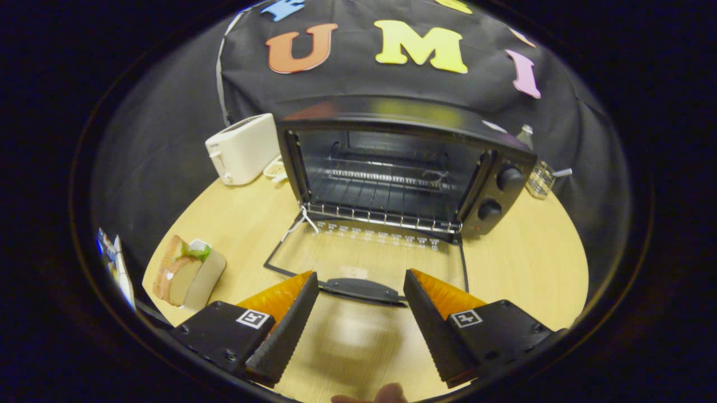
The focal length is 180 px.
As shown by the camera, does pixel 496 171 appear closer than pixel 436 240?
Yes

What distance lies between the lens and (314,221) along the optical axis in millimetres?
306

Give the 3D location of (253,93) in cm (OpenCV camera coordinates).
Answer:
(-49.9, -57.2, 53.8)

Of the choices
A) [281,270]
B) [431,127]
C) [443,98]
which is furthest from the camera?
[443,98]

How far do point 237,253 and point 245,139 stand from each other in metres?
0.300

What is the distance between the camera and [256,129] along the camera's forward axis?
35.7 centimetres

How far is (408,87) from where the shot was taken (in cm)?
49.8

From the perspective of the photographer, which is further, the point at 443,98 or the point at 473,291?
the point at 443,98

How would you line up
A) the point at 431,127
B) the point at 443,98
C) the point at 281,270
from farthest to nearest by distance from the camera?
the point at 443,98
the point at 281,270
the point at 431,127

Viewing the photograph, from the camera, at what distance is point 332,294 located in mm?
199

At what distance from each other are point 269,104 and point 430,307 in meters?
0.884

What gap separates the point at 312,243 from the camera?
0.880ft

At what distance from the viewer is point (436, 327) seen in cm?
6.7

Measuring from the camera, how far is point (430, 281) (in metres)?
0.116

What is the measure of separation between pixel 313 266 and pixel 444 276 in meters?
0.185

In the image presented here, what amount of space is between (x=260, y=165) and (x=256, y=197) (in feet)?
0.398

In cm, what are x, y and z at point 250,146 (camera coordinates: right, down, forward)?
(-28.5, -16.4, 36.4)

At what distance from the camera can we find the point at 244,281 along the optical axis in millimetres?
199

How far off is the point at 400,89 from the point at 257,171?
0.565 metres

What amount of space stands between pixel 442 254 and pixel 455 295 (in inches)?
6.61

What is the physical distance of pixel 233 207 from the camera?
0.338m

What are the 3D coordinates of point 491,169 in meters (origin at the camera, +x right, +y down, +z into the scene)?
(0.150, -0.045, 0.169)

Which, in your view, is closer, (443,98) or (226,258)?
(226,258)
